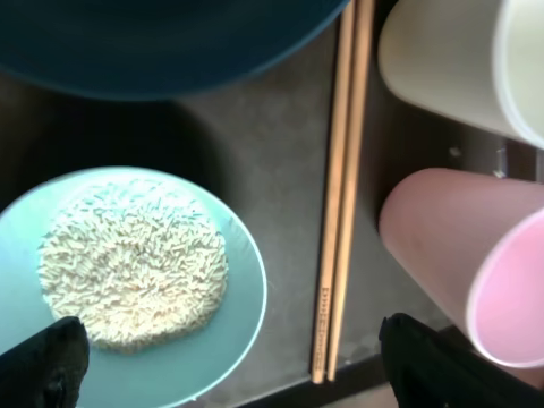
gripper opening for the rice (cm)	9.3
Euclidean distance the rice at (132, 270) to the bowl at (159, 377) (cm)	5.7
